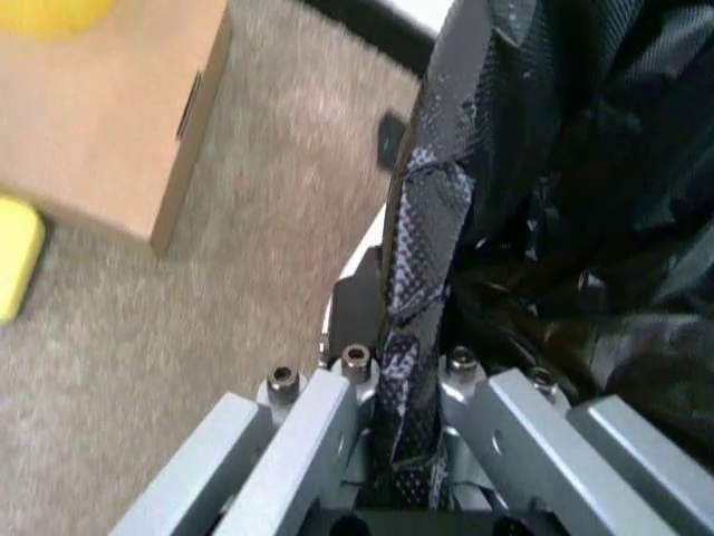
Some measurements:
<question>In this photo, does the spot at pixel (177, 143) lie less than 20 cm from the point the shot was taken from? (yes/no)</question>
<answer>no</answer>
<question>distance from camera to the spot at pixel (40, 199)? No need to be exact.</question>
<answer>about 25 cm</answer>
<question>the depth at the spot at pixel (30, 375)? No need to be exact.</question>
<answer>about 27 cm</answer>
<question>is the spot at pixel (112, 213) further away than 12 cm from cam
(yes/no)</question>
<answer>yes</answer>
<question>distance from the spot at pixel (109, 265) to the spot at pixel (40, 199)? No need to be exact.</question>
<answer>about 6 cm</answer>
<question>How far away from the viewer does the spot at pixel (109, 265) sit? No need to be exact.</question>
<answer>about 30 cm</answer>
